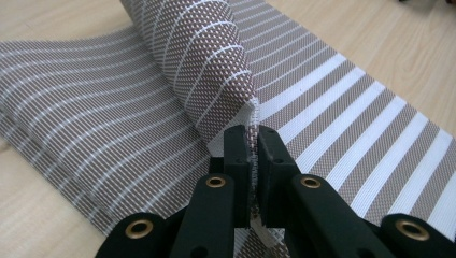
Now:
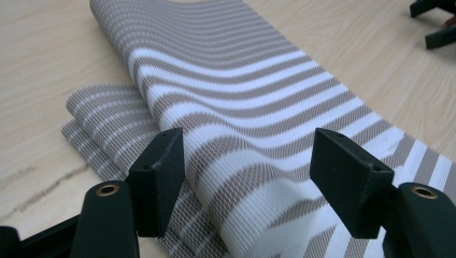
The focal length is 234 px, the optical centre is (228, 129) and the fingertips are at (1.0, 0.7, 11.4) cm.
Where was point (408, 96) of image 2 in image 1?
[377, 51]
